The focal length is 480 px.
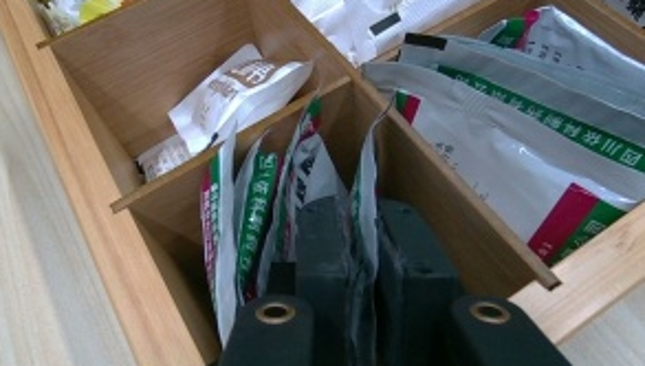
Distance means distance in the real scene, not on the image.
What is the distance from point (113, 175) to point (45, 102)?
0.113 feet

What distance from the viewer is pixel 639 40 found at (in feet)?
0.428

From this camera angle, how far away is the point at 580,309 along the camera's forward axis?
0.094 m

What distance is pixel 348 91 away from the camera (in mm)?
131

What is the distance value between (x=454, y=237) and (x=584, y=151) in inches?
1.38

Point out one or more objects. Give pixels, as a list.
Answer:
- silver sachet (357, 272)

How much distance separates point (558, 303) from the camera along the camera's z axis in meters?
0.095

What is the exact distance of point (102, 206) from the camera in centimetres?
11.5

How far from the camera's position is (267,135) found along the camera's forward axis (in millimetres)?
122

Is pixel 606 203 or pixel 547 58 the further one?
pixel 547 58

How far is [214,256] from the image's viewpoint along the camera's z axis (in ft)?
0.331

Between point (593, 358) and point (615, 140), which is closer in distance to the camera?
point (615, 140)

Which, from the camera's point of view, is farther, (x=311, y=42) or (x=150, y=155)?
(x=150, y=155)

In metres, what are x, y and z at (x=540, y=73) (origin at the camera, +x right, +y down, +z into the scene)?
(0.053, -0.026, 0.118)

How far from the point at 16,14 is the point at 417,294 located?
0.527ft

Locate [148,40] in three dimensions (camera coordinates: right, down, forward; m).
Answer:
(-0.060, -0.049, 0.167)

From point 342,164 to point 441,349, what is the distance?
0.261 ft

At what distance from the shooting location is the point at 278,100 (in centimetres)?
15.1
